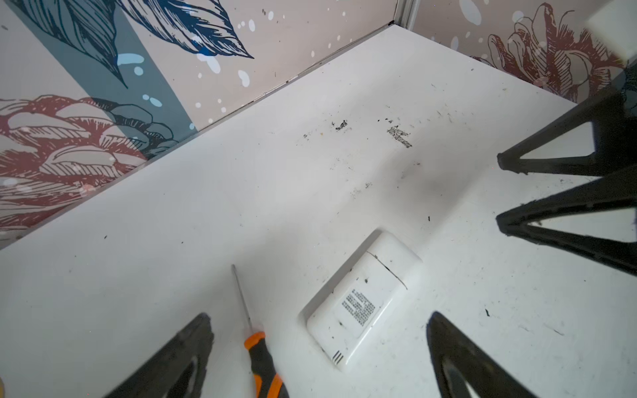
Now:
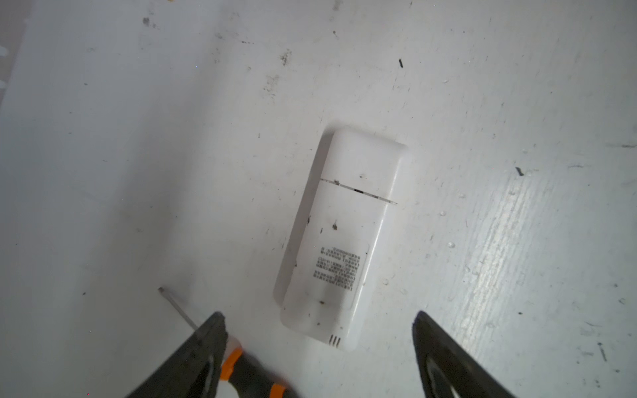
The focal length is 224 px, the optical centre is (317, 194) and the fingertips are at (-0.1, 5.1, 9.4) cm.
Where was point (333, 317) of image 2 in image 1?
[344, 338]
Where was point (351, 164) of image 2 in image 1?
[387, 251]
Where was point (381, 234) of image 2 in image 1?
[392, 301]
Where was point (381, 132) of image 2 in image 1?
[408, 246]
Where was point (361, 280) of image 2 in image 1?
[371, 323]
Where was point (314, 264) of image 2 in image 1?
[345, 296]
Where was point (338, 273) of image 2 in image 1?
[358, 310]
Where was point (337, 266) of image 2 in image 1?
[359, 305]
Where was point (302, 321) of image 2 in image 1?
[323, 330]
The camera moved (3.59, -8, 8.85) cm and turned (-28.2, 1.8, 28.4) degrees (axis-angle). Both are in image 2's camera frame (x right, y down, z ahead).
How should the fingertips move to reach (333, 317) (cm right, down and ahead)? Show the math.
Same point in image 1: (344, 338)
Lens distortion: small
With the camera's turn undone = (344, 338) rotated by (28.2, -1.8, -28.4) degrees = (365, 192)
Parallax in y = 192 - 317 = -125 px
Pixels from centre = 192 - 194 = -2 px
Depth = (focal length × move down - pixels from centre × move ahead) / parallax = (224 × (-8) - (-2) × 8.85) / (-125) = (-1792 - (-17.7)) / (-125) = -1774.3 / (-125) = 14.2 cm
Right of the camera ≈ 1.0 cm
Down from the camera ≈ 7.4 cm
Offset = (right, down, depth) - fingertips = (1.0, 7.4, 14.2) - (-0.1, 5.1, 9.4) = (1.1, 2.3, 4.8) cm
Between the fingers? no
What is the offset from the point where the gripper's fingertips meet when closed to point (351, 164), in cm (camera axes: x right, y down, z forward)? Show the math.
Same point in image 1: (387, 251)
Lens distortion: small, but non-square pixels can throw off triangulation
Estimated depth ≈ 14.4 cm
Right of the camera = (x - centre x) × depth / focal length = (351 - 317) × 14.4 / 224 = 2.2 cm
Down from the camera = (y - centre y) × depth / focal length = (164 - 194) × 14.4 / 224 = -1.9 cm
Offset = (right, down, depth) - fingertips = (2.2, -1.9, 14.4) - (-0.1, 5.1, 9.4) = (2.3, -7.0, 5.0) cm
Between the fingers? no
